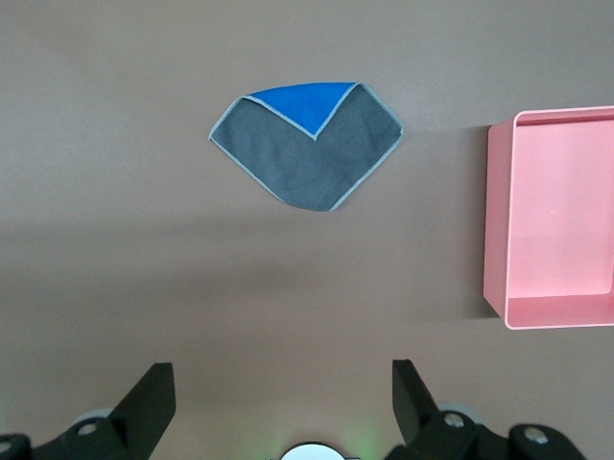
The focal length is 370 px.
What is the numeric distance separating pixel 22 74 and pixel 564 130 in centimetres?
89.9

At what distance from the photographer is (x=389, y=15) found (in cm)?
57.5

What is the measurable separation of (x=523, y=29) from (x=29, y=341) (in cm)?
102.8

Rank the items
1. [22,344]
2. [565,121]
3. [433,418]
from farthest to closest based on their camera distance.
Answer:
[22,344] → [565,121] → [433,418]

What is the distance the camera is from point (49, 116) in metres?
0.626

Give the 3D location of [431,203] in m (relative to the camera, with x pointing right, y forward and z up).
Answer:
(0.207, 0.628, 0.047)

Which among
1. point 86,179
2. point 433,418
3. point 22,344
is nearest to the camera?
point 433,418

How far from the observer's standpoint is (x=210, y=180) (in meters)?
0.636

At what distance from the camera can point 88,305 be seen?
27.12 inches

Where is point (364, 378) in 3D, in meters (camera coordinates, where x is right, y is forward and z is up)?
(0.103, 0.695, -0.275)

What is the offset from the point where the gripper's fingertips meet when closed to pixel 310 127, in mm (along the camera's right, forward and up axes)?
(13, 447, 230)

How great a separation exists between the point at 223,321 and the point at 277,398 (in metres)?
0.185

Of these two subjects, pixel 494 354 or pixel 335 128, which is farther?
pixel 494 354

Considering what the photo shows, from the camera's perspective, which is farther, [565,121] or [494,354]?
[494,354]

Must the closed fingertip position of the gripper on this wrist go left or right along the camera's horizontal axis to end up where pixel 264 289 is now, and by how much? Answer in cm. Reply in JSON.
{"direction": "left", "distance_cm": 7.0}

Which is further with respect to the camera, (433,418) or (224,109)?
(224,109)

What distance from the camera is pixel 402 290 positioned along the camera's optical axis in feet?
2.163

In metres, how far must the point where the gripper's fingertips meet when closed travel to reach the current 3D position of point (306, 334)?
0.535

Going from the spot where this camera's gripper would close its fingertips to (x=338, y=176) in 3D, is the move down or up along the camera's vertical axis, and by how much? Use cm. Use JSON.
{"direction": "up", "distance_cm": 15.2}

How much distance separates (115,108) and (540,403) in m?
0.929

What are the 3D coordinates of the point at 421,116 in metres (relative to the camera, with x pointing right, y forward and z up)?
(0.183, 0.602, 0.187)

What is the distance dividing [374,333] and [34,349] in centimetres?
65.3

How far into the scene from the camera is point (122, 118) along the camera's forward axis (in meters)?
0.621

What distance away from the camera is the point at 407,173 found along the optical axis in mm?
620

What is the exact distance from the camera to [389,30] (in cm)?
57.9

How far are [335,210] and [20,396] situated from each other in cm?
72.3

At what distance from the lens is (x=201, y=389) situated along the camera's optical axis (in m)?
0.712
